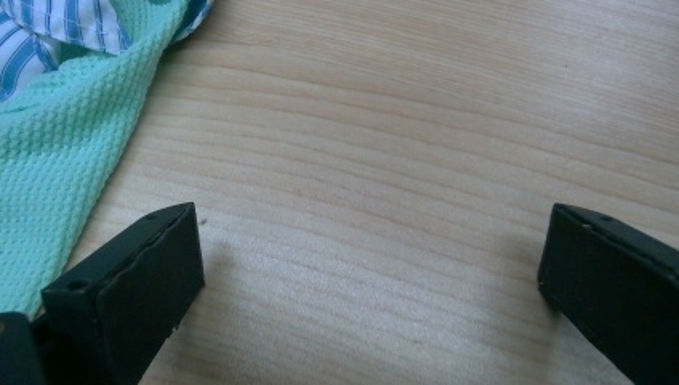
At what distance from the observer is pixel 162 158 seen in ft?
0.37

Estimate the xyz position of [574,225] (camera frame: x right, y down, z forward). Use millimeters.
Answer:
(49, 7, 72)

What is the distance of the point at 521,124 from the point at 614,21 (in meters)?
0.07

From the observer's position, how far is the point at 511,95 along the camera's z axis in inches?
4.85

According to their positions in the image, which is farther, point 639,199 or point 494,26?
point 494,26

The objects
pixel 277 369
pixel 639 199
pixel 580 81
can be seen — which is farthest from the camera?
pixel 580 81

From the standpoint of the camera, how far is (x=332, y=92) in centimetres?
12.5

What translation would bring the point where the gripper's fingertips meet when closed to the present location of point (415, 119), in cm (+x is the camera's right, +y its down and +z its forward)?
(1.7, -3.1, 0.6)

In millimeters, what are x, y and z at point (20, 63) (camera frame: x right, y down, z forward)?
(-108, -44, 117)

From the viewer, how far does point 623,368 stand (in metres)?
0.06

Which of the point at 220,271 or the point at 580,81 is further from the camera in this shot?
the point at 580,81

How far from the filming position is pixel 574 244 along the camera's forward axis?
2.82 inches

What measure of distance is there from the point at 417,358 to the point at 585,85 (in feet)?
0.37

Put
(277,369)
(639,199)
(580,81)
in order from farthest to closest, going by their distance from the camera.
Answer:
1. (580,81)
2. (639,199)
3. (277,369)

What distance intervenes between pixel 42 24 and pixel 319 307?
12.9 centimetres

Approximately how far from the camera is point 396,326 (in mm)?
88

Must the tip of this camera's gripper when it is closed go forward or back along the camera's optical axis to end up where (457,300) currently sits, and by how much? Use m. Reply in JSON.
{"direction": "back", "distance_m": 0.022}

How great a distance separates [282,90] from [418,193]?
61 mm

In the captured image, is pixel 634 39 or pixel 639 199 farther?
pixel 634 39

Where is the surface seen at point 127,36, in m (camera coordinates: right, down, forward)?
(-0.077, -0.057, 0.126)

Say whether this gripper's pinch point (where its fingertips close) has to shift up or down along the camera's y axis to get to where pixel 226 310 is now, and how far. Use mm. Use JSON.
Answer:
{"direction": "down", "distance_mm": 24}

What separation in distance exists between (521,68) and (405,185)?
69 mm

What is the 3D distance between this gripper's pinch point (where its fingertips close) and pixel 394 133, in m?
0.03

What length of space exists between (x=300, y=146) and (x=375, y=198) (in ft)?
0.10

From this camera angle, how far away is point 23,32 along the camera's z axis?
0.12 metres

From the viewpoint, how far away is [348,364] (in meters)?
0.08

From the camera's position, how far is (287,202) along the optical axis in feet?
0.34
